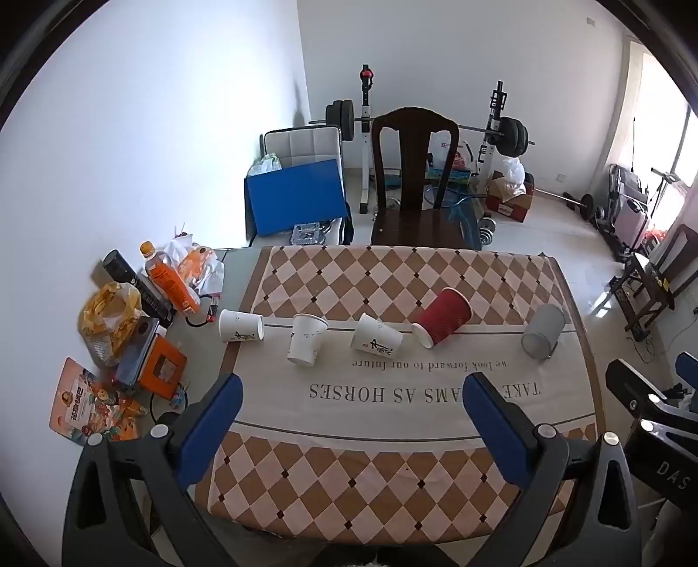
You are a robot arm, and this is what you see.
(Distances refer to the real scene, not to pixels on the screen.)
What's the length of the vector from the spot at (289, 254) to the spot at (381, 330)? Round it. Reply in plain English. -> The distance from the spot at (289, 254) to the spot at (381, 330) is 36 cm.
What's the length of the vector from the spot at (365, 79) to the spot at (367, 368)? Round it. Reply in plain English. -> The distance from the spot at (365, 79) to the spot at (367, 368) is 185 cm.
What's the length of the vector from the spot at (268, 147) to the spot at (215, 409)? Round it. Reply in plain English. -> The distance from the spot at (268, 147) to the spot at (215, 409) is 141 cm.
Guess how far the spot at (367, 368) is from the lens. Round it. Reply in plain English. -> From the viewpoint of this photo, the spot at (367, 368) is 51 cm away.
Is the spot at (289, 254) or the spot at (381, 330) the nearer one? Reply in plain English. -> In the depth comparison of the spot at (289, 254) and the spot at (381, 330), the closer one is the spot at (381, 330).
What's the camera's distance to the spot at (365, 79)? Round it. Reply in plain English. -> The camera is separated from the spot at (365, 79) by 139 cm.
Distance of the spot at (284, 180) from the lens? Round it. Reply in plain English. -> The camera's distance to the spot at (284, 180) comes out to 111 cm.
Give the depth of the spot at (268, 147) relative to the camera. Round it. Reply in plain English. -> In camera coordinates, the spot at (268, 147) has a depth of 118 cm.
